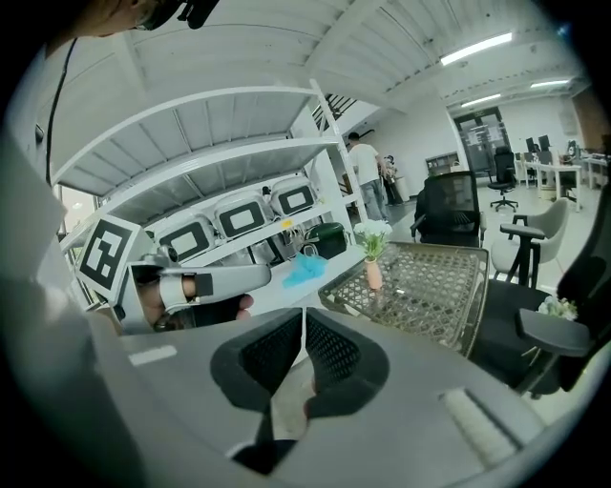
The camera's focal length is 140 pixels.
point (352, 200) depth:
96.2 cm
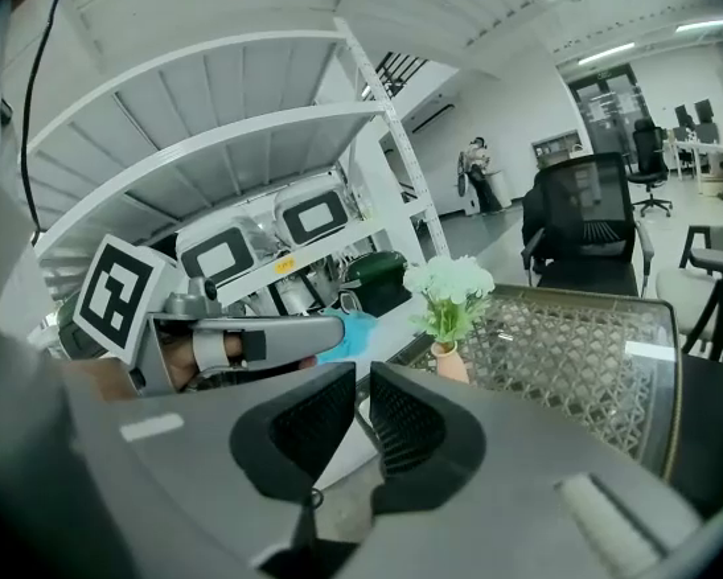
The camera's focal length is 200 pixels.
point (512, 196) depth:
307.5 cm
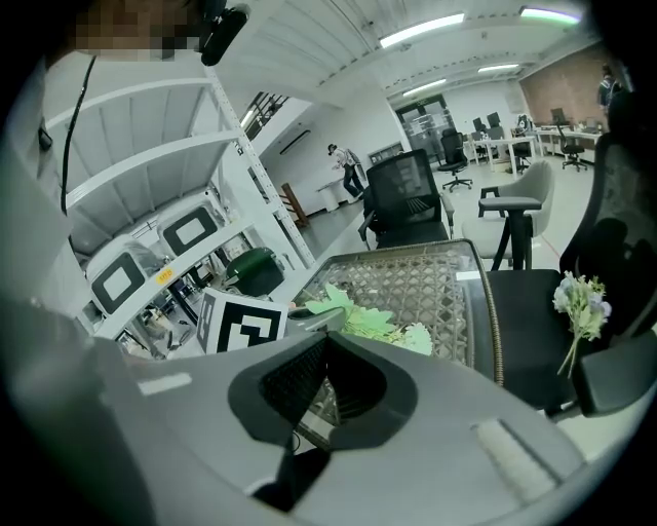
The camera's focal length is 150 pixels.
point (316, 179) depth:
436.3 cm
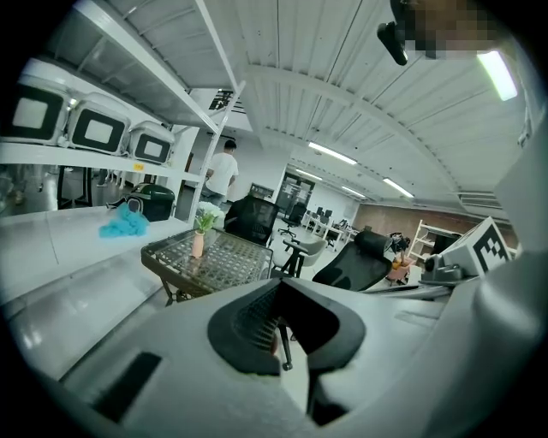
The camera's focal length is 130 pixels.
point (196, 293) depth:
41.8 cm
